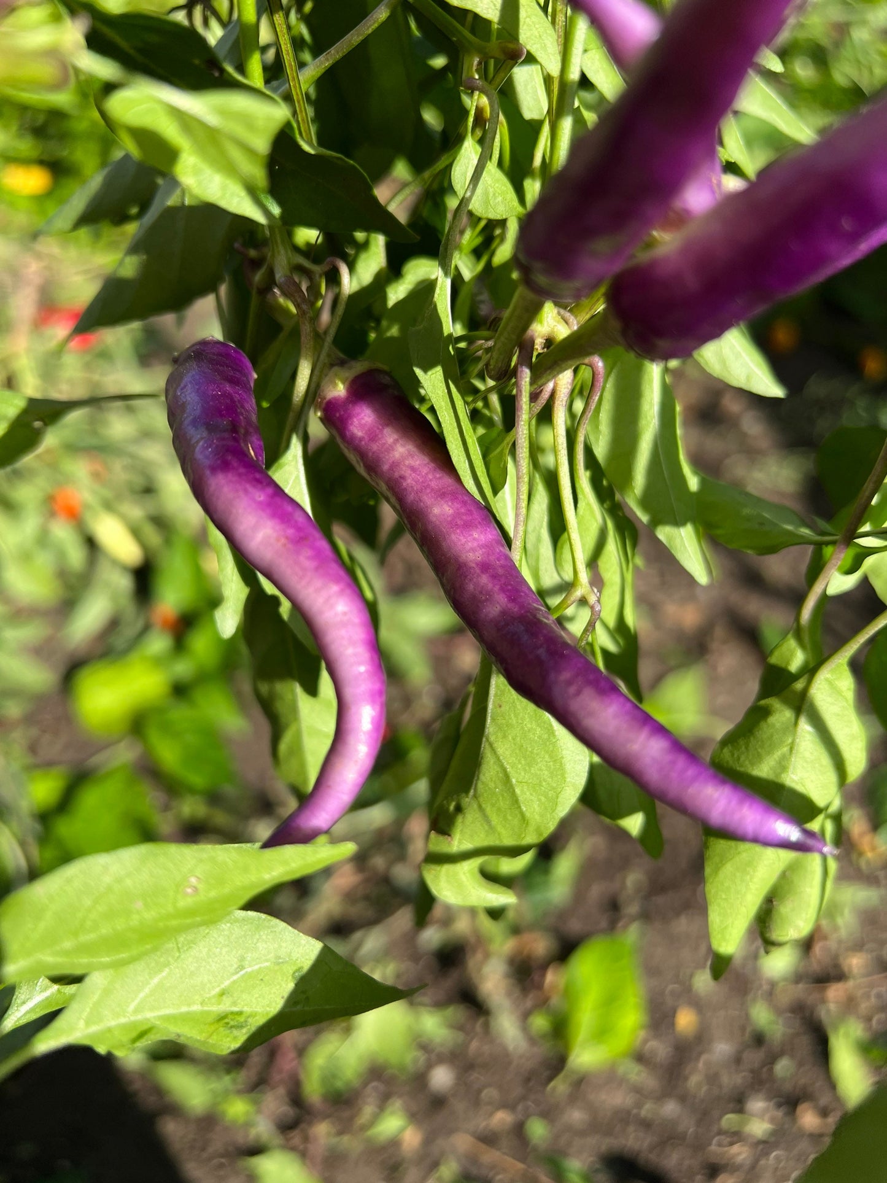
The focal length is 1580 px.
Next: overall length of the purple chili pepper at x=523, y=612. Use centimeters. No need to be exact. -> around 12 centimetres
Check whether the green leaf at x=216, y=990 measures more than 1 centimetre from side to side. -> yes
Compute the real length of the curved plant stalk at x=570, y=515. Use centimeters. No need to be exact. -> around 5 centimetres
